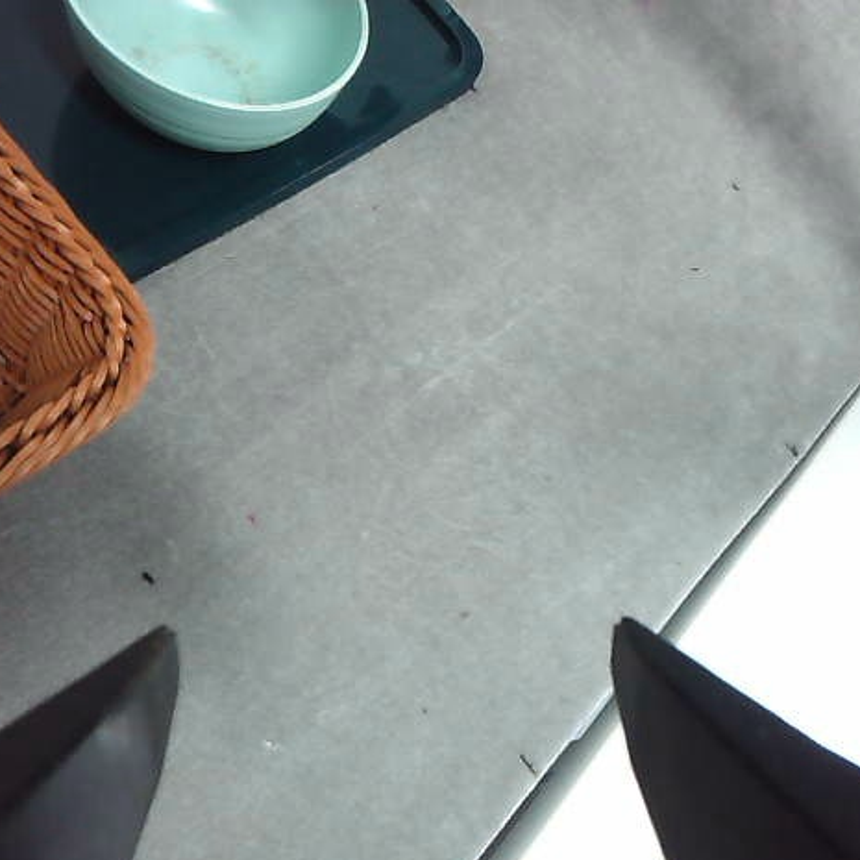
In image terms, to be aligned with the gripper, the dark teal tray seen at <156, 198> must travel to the right.
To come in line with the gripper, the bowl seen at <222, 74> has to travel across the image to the right.
